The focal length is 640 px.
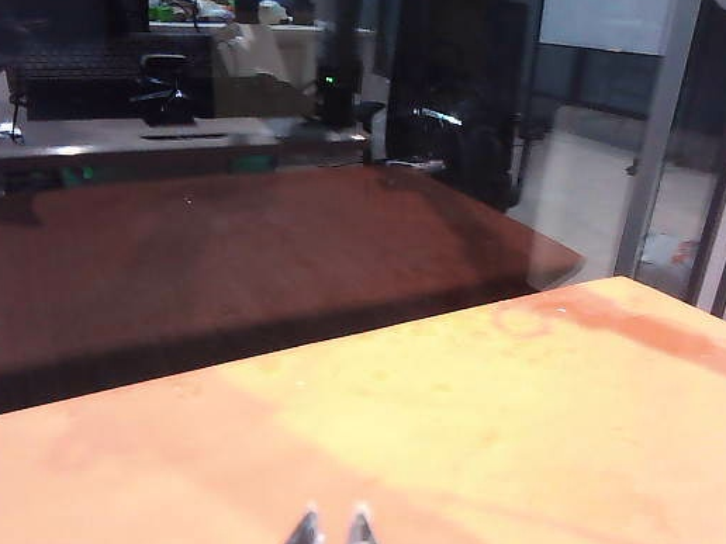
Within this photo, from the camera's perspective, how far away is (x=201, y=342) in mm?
569

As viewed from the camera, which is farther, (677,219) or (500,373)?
(677,219)

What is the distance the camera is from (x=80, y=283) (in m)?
0.655

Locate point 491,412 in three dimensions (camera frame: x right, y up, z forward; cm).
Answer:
(9.8, -10.7, 48.1)

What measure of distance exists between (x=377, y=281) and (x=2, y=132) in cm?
69.8

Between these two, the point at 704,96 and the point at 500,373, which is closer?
the point at 500,373

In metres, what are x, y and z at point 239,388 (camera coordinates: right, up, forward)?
(-0.095, -0.090, 0.497)

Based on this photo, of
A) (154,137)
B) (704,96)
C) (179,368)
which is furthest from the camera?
(154,137)

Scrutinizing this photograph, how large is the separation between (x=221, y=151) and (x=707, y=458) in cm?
85.7

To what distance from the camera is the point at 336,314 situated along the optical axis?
2.076 ft

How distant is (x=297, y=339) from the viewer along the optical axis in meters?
0.584

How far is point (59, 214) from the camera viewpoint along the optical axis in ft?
2.731

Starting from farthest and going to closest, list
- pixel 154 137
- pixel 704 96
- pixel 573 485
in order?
1. pixel 154 137
2. pixel 704 96
3. pixel 573 485

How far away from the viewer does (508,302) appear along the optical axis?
2.160 ft

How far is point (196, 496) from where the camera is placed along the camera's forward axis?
393 millimetres

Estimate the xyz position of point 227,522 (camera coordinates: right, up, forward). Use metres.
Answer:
(-0.078, -0.145, 0.374)

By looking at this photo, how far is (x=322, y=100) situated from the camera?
1214 millimetres

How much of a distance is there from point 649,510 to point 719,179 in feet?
2.139

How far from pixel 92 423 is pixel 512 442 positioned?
0.294m

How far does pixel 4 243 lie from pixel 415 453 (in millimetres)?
552

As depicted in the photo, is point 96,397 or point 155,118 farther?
point 155,118

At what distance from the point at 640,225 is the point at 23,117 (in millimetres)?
982

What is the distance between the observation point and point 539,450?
1.455 ft
